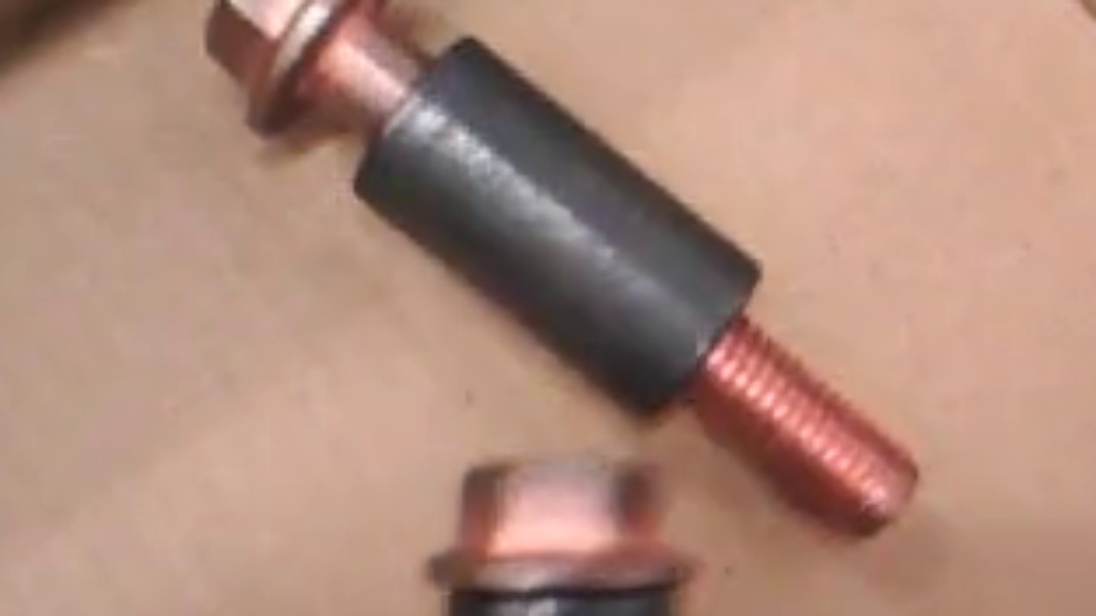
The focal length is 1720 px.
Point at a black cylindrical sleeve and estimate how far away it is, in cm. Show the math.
Location: (481, 169)
Opposite edges: (402, 106), (708, 346)
Size in the image = √((708 - 402)² + (346 - 106)²) = 389 px
Real size ≈ 3.1 cm
Depth = focal length × real size / size in the image = 1720 × 3.1 / 389 = 13.7 cm
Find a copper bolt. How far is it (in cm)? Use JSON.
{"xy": [299, 29], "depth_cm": 13.8}
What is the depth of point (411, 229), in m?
0.142
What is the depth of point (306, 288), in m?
0.150
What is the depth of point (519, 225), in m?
0.138
